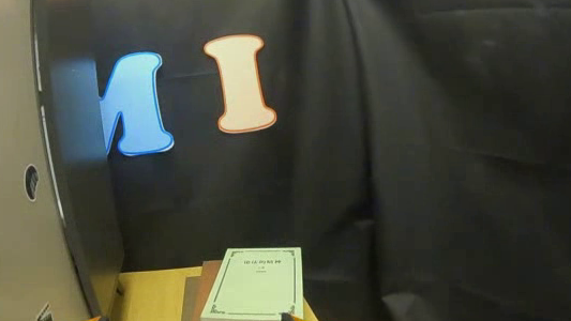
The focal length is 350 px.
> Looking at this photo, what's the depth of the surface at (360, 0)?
Around 31.0 inches
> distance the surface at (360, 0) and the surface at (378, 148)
Around 16.8 inches
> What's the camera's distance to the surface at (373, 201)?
Around 32.8 inches
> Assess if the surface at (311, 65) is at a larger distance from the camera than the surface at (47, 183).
Yes
